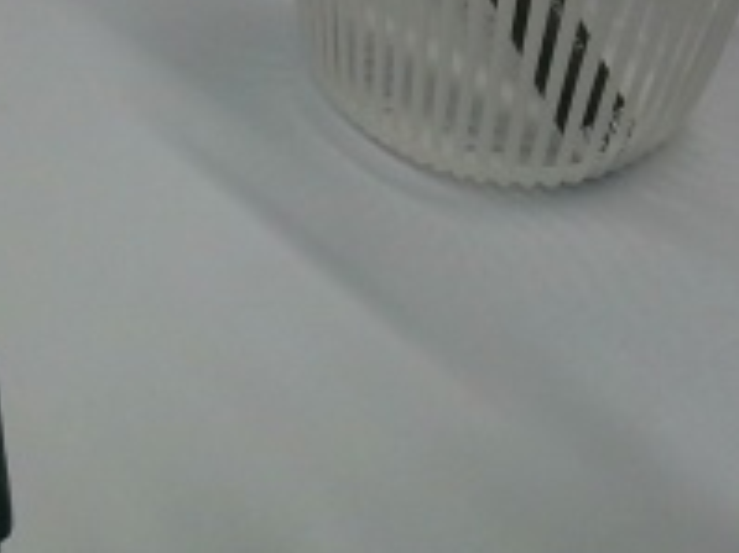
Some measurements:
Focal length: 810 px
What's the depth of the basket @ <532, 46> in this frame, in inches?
approximately 8 in
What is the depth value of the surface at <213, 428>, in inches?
approximately 8 in
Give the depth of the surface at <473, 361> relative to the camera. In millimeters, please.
approximately 204 mm
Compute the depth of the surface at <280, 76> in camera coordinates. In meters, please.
approximately 0.28 m
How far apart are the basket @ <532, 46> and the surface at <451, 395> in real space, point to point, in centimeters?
approximately 9 cm
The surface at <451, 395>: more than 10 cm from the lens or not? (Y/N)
Y
